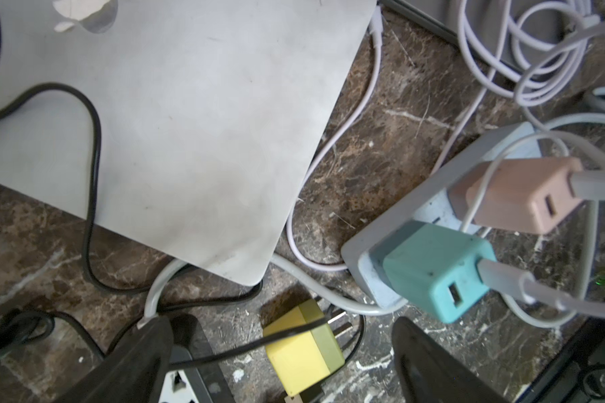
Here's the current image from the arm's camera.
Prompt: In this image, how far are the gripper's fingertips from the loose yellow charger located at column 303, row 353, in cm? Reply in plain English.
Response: The gap from the gripper tips to the loose yellow charger located at column 303, row 353 is around 7.0 centimetres.

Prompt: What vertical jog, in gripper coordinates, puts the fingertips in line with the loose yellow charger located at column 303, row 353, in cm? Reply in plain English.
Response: The up/down move of the end effector in its own frame that lines it up with the loose yellow charger located at column 303, row 353 is 6.3 centimetres down.

